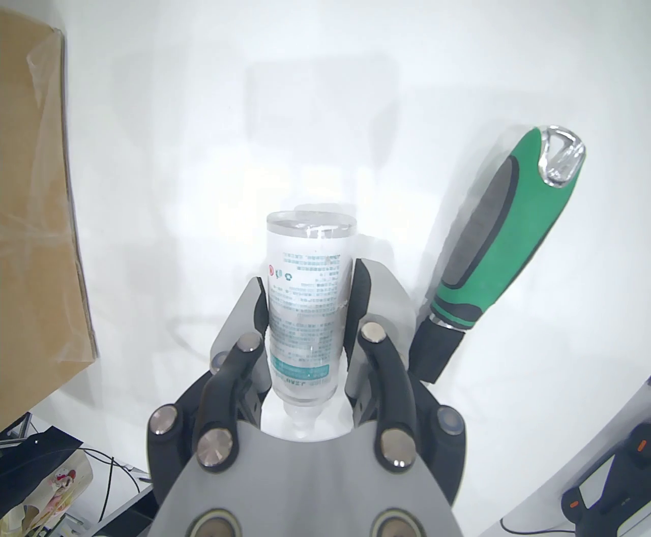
What is the longest dimension of the green handle in centimeters? A rough figure will do.
Answer: ~9 cm
Jaw opening for the green handle in centimeters? A rough figure will do.
Answer: ~3 cm
